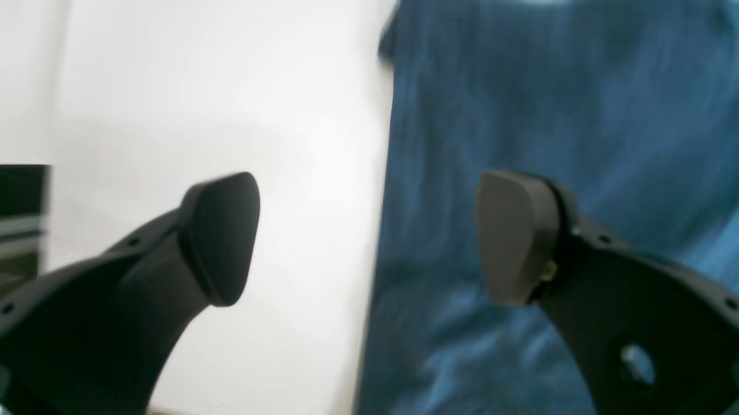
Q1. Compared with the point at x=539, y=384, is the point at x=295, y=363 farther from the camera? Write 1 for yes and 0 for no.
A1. 1

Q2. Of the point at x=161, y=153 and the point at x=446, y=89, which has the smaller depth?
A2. The point at x=446, y=89.

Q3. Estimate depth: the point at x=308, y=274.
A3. 22.9 cm.

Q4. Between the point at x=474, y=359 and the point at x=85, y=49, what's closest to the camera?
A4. The point at x=474, y=359.

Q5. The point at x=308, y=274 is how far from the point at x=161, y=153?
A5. 14.6 cm.

